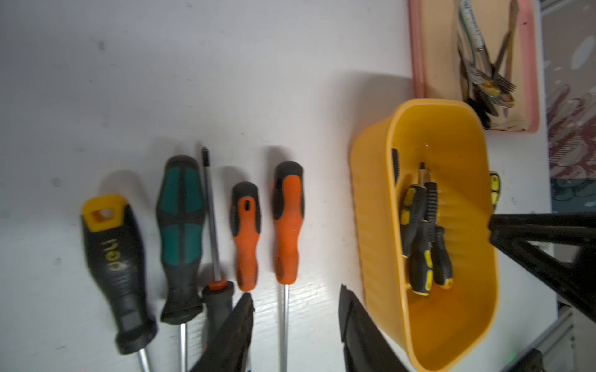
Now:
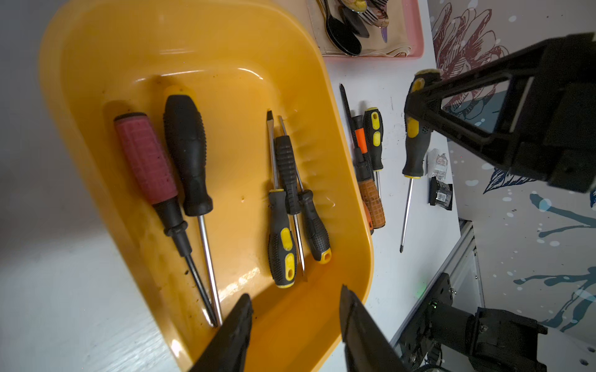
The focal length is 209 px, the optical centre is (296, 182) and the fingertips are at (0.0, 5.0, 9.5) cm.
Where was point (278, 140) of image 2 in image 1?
[427, 185]
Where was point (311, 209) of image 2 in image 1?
[441, 242]
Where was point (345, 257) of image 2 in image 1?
[465, 290]
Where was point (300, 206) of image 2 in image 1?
[434, 237]
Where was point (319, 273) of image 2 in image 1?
[439, 295]
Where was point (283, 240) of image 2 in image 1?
[426, 258]
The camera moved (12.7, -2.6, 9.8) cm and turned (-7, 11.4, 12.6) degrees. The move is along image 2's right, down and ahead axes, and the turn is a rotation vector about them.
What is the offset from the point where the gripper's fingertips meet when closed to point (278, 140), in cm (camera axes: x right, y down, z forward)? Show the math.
In image 1: (427, 185)
Lens distortion: small
Without the rotation = (427, 185) rotated by (7, -11.4, -12.6) degrees = (372, 138)
Shift in x = 372 − 278 = 94 px
Pixels from centre = 372 − 296 = 76 px
Depth = (focal length × move right − pixels from centre × move ahead) / shift = (209 × 12.7 − 76 × 9.8) / 94 = (2654.3 − 744.8) / 94 = 1909.5 / 94 = 20.3 cm
Right of the camera ≈ -1.8 cm
Down from the camera ≈ -3.8 cm
From the fingertips = (right, down, depth) − fingertips = (-1.8, -3.8, 20.3) − (0.0, 5.0, 9.5) = (-1.8, -8.8, 10.8) cm
Between the fingers? no
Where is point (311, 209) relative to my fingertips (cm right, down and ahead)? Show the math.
In image 1: (441, 242)
Lens distortion: small
Without the rotation = (441, 242) rotated by (7, -11.4, -12.6) degrees = (390, 186)
Shift in x = 390 − 311 = 79 px
Pixels from centre = 390 − 296 = 94 px
Depth = (focal length × move right − pixels from centre × move ahead) / shift = (209 × 12.7 − 94 × 9.8) / 79 = (2654.3 − 921.2) / 79 = 1733.1 / 79 = 21.9 cm
Right of the camera = (x − centre x) × depth / focal length = (311 − 296) × 21.9 / 209 = 1.6 cm
Down from the camera = (y − centre y) × depth / focal length = (209 − 182) × 21.9 / 209 = 2.8 cm
From the fingertips = (right, down, depth) − fingertips = (1.6, 2.8, 21.9) − (0.0, 5.0, 9.5) = (1.6, -2.2, 12.4) cm
Between the fingers? no
